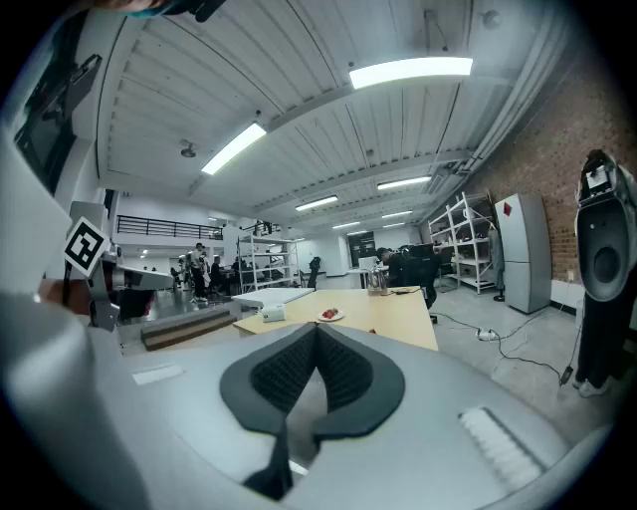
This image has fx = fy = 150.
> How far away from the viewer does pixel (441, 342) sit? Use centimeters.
137.6
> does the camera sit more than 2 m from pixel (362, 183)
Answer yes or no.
yes
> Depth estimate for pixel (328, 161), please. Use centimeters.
263.2
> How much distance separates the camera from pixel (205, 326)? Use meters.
2.279
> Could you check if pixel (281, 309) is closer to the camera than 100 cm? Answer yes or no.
yes
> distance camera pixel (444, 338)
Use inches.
55.8
